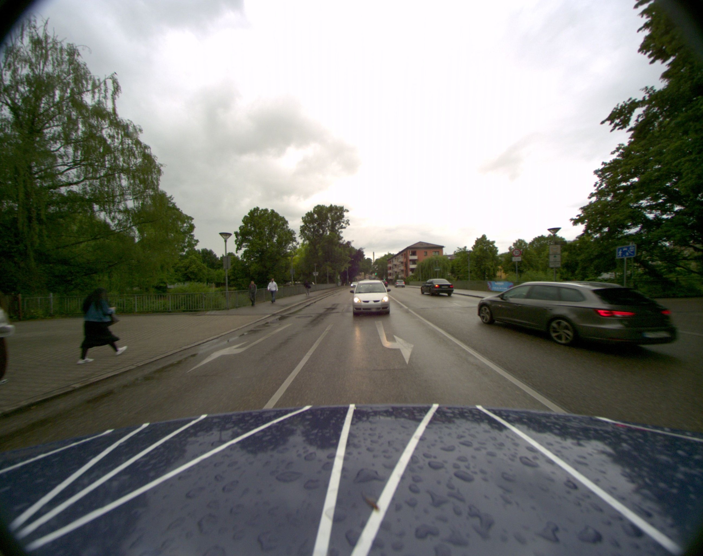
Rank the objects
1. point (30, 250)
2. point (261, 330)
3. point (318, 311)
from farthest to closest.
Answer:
point (30, 250) → point (318, 311) → point (261, 330)

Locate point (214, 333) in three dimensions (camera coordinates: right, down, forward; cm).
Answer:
(-476, 182, 850)

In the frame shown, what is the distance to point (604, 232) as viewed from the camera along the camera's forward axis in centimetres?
2181

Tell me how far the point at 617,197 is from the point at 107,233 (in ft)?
125

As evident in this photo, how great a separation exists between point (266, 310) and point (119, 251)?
14.6 m

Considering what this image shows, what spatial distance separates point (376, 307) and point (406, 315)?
140cm

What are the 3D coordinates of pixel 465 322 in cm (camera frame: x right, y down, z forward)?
(415, 153, 908)

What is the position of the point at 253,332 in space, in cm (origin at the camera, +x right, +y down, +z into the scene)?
(-350, 182, 868)

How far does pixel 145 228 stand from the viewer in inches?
944

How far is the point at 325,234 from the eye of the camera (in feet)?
195

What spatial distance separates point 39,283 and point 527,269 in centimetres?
7116

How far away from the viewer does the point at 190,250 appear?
244 feet

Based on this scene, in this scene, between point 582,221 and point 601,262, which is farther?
point 601,262

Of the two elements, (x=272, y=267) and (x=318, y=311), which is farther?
(x=272, y=267)

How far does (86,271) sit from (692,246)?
143 feet

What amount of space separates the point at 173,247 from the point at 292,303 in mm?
13958

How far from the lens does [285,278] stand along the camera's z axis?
213 feet

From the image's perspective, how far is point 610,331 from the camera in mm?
4572

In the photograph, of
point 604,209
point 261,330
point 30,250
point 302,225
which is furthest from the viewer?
point 302,225

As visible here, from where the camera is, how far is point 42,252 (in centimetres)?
1662

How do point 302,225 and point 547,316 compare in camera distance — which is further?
point 302,225

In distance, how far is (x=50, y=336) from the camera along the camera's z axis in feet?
26.4

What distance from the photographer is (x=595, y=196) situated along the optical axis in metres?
19.7
